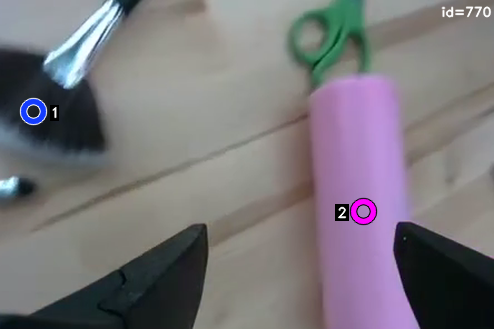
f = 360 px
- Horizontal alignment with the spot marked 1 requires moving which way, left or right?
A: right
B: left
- B
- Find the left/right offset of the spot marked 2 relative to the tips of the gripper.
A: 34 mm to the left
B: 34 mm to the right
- B
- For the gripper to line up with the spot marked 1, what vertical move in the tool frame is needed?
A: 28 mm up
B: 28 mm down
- A
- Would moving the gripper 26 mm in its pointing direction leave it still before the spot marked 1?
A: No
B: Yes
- B
